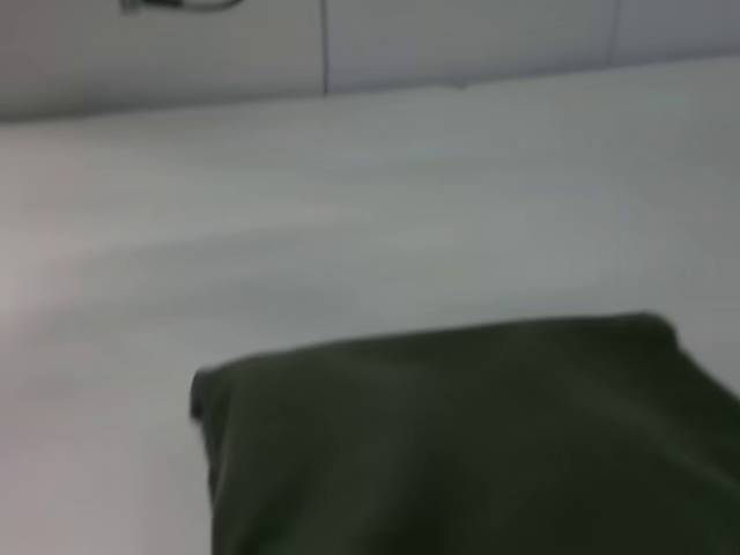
At what distance from the camera does the surface at <21, 424> appear in centimeters? Return JSON.

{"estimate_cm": 33.6}

Determine whether the surface at <103, 100> or the surface at <187, 436> is closer to the camera. Return JSON.

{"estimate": "surface at <187, 436>"}

What's the distance to the surface at <627, 245> from the camera position in centimeters? Return JSON.

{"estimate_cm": 50.4}

From where the camera is, is the surface at <711, 66> the more distant one compared to the surface at <333, 211>? Return JSON.

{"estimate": true}

i need the depth for the surface at <102, 465>
(Unit: centimeters) Return JSON.

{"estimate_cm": 31.5}

